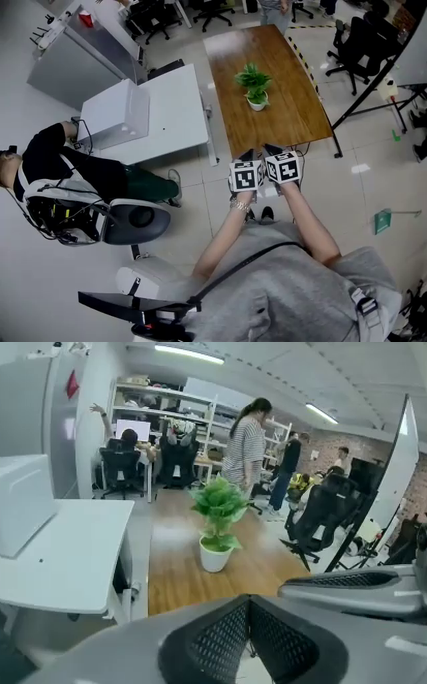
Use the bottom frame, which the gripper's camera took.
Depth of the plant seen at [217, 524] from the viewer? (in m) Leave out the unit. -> 0.45
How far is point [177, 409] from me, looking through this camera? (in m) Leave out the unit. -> 3.01
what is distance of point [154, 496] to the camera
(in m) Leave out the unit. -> 2.85
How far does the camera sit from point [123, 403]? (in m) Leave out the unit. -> 2.55
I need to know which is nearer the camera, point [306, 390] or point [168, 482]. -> point [168, 482]
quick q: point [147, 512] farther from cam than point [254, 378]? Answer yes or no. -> no
